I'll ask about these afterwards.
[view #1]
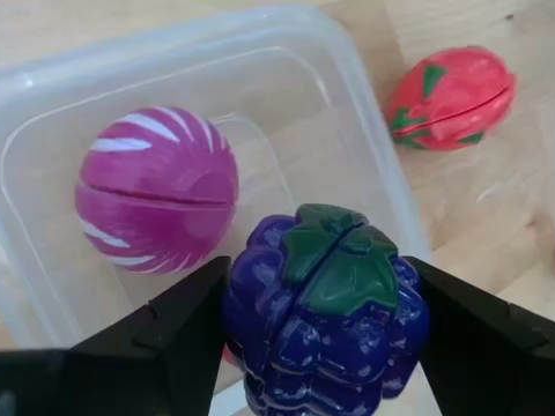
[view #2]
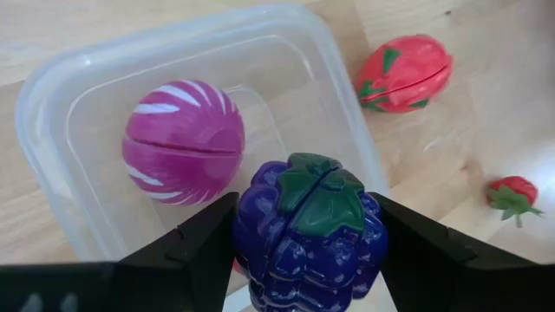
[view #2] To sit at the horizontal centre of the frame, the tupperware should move right.
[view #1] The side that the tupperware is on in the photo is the left.
